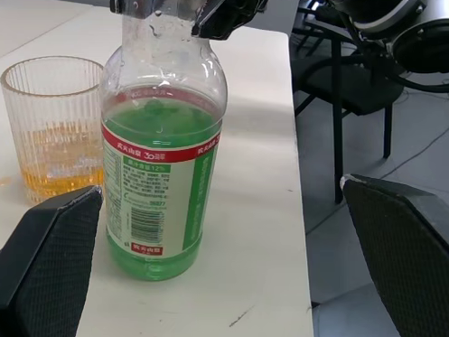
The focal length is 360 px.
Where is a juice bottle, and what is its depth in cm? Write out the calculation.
Position in the image: (148, 210)
Endpoints: (102, 111), (224, 111)
Size in the image = 224 - 102 = 122 px
Physical size ≈ 6.0 cm
Depth = focal length · physical size / size in the image = 360 · 6.0 / 122 = 17.7 cm
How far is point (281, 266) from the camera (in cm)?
24.4
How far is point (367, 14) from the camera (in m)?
0.29
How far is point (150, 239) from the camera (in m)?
0.20
